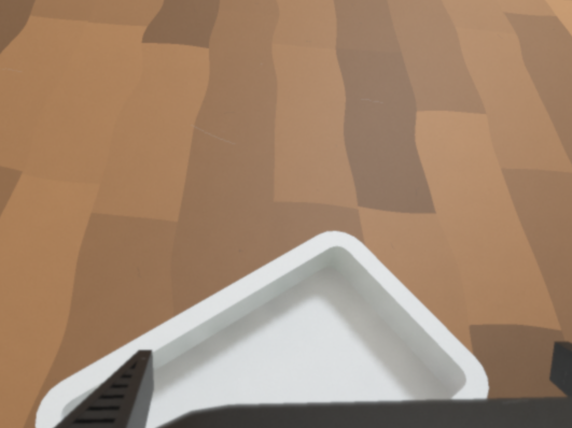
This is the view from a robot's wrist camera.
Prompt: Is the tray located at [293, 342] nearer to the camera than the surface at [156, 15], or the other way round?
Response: the tray located at [293, 342]

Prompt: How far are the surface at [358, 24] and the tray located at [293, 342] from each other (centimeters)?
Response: ~26.3 centimeters

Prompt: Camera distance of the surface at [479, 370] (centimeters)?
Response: ~19.2 centimeters

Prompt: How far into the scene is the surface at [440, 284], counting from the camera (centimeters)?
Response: ~23.9 centimeters

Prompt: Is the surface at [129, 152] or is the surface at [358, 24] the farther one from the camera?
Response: the surface at [358, 24]

